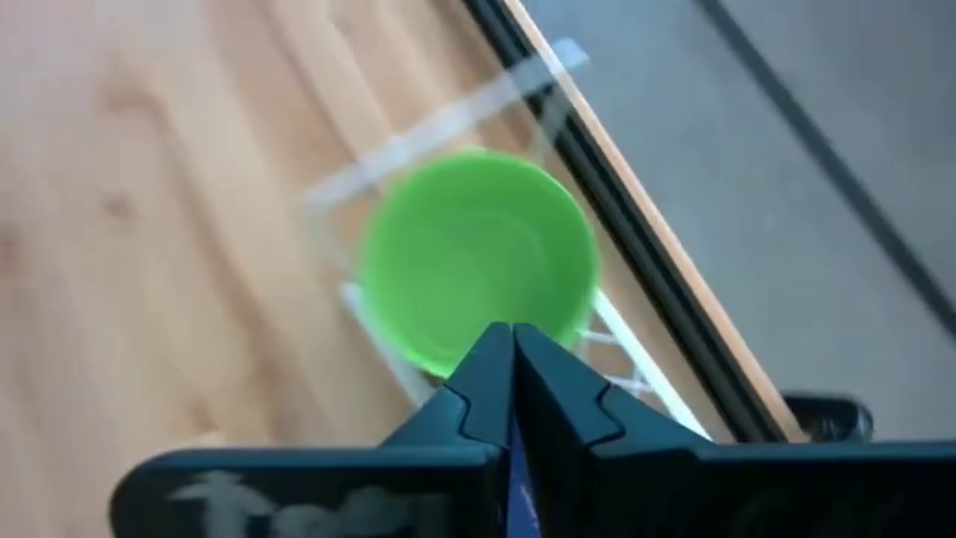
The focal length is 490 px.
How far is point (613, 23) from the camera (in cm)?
143.9
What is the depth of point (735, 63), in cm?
144.0
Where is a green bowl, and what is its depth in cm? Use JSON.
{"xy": [480, 248], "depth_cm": 28.4}
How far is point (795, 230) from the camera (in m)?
1.310
